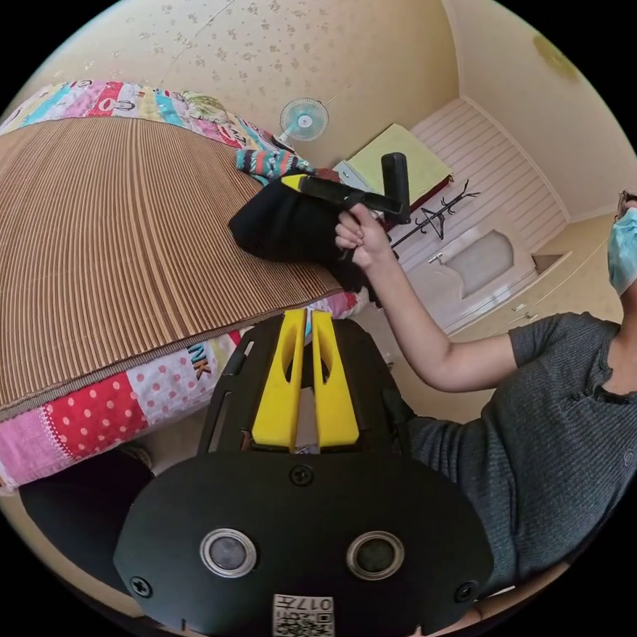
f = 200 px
1. How far back is point [473, 198] relative to point [170, 313], as seen by the camera in metres?
1.86 m
2. How far back is point [427, 283] relative to point [225, 321], as seen by the camera in metres?
2.43 m
3. What is the distance between the camera and point [369, 182] in metres?
2.40 m
4. From this vantage point, how far off is point [455, 262] in metres?
2.50 m
